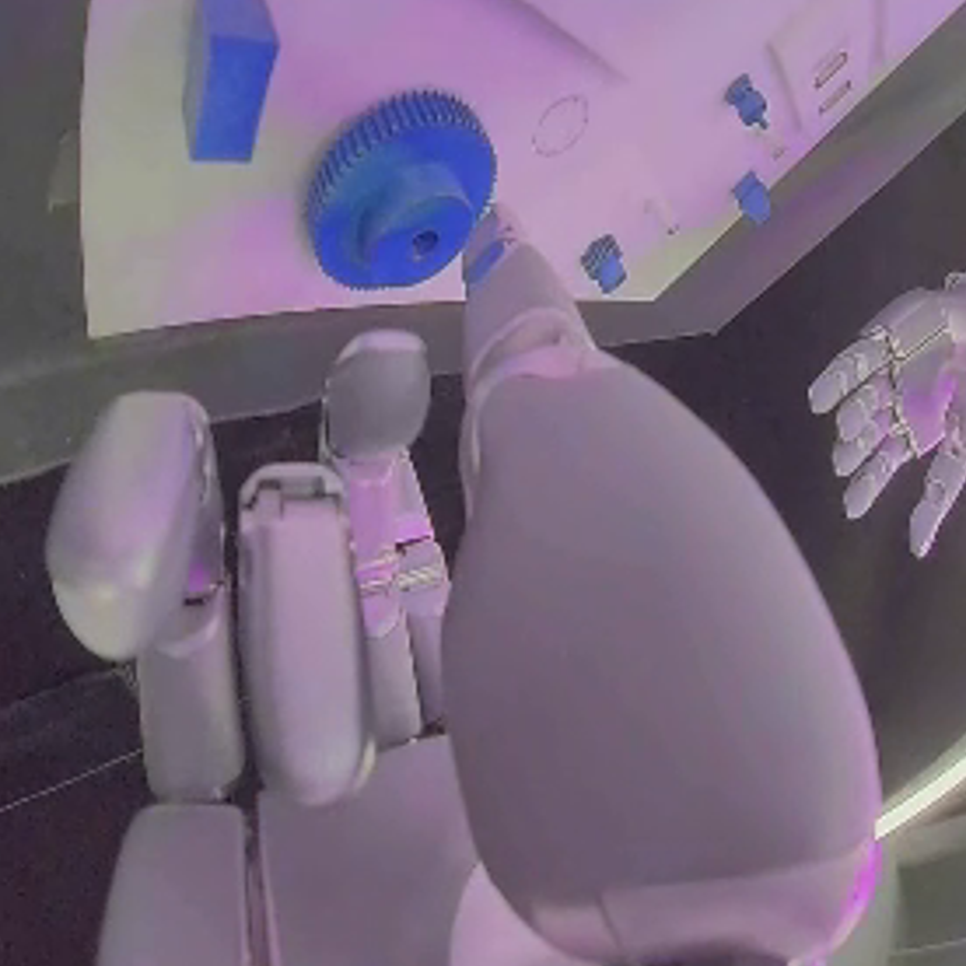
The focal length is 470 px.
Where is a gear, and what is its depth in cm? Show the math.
Location: (404, 190)
Edge pixels: (338, 283), (458, 102)
Size in pixels = √((458 − 338)² + (283 − 102)²) = 217 px
Real size ≈ 5.7 cm
Distance = focal length × real size ÷ size in pixels = 470 × 5.7 ÷ 217 = 12.3 cm
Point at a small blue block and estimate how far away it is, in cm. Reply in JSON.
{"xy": [229, 64], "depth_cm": 6.1}
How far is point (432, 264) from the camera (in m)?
0.145
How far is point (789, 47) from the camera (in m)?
0.158
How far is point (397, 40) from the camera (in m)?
0.099
